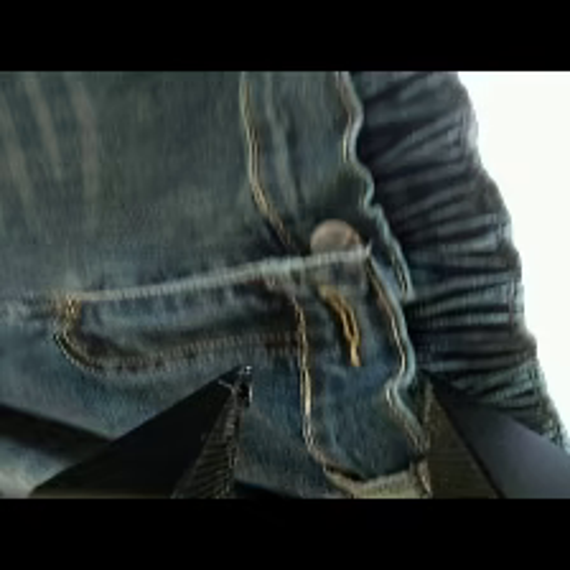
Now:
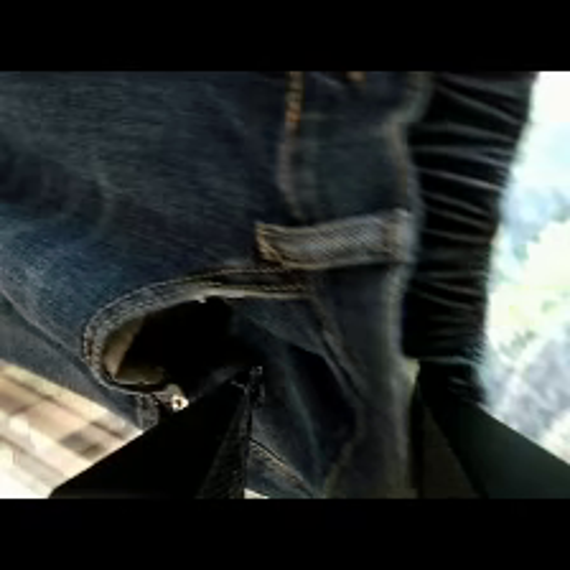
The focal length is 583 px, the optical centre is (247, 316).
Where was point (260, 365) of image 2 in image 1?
moved
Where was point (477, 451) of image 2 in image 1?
on the gripper
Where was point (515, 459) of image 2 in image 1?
on the gripper
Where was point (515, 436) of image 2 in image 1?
on the gripper
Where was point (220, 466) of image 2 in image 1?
on the gripper
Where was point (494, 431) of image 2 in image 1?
on the gripper
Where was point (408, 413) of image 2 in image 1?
on the gripper
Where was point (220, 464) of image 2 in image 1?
on the gripper
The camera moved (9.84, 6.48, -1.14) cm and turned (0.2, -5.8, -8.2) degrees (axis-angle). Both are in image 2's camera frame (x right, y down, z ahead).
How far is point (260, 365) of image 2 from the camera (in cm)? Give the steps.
Match in image 1: it moved, so can't triangulate
Estimated depth ≈ 17.5 cm
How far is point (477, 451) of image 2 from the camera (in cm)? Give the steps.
Match in image 1: it moves with the camera, so can't triangulate
Estimated depth ≈ 11.5 cm
